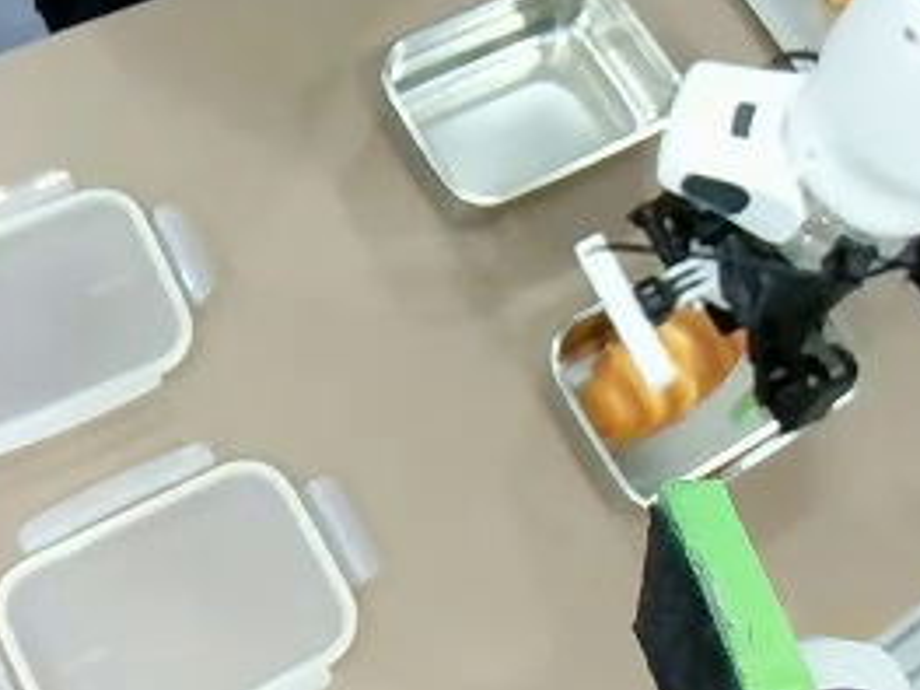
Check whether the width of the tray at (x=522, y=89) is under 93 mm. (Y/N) N
